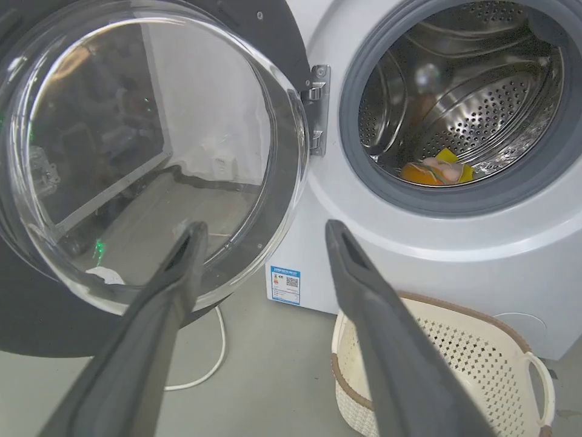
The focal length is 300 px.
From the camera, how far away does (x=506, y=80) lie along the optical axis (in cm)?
66.6

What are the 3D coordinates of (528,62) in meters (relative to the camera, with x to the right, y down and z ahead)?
(0.506, -0.331, 0.628)

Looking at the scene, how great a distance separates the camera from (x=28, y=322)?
0.25 metres

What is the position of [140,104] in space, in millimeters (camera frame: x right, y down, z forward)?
(-126, -96, 237)

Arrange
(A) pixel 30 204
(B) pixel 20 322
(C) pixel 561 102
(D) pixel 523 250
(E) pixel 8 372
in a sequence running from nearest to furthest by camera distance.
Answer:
(A) pixel 30 204 → (B) pixel 20 322 → (C) pixel 561 102 → (D) pixel 523 250 → (E) pixel 8 372

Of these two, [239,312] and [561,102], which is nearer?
[561,102]

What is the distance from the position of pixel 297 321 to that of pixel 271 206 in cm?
44.9

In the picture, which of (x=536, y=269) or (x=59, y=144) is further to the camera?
(x=536, y=269)

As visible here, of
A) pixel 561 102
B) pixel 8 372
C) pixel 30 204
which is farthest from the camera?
pixel 8 372

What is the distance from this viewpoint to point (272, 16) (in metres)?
0.31

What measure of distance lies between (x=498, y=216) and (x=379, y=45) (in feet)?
1.07

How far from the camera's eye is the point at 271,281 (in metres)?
0.69

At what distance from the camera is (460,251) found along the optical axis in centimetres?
53.5

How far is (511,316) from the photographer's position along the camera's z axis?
1.852ft

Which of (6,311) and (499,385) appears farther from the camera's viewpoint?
(499,385)

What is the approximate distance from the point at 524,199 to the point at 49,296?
24.52 inches

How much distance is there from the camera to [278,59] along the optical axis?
1.116 feet

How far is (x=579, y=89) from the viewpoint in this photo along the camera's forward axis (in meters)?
0.38

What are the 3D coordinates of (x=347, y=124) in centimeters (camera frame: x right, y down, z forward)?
(8.9, -14.9, 47.1)

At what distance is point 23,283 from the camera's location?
235mm

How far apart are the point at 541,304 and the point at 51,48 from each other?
2.471 feet

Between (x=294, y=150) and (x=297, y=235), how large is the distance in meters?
0.30

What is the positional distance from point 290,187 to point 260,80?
11.8 cm
